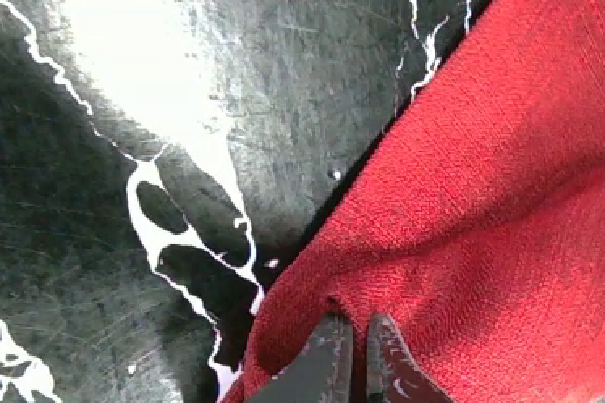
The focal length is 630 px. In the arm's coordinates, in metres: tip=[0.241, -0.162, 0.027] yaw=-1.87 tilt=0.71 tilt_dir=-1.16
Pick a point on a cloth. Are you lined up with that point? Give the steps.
Cloth: at (541, 264)
Where the gripper would land if lowered straight down: (364, 327)
Error right in the image ≈ 0.050 m
Error up in the image ≈ 0.007 m
Image right, in the arm's axes = (cos(yaw), sin(yaw)) = (cos(-1.87), sin(-1.87)) = (-0.295, -0.956)
Image up, in the arm's axes = (-sin(yaw), cos(yaw)) = (0.956, -0.295)
Move = error right × image right + error up × image up = 0.050 × (-0.295, -0.956) + 0.007 × (0.956, -0.295) = (-0.008, -0.050) m
Target = tip + move = (0.241, -0.162) + (-0.008, -0.050) = (0.233, -0.212) m
Distance to move = √((-0.008)² + (-0.050)²) = 0.051 m
Lined up (within 0.02 m)? 0.051 ≥ 0.02, so no
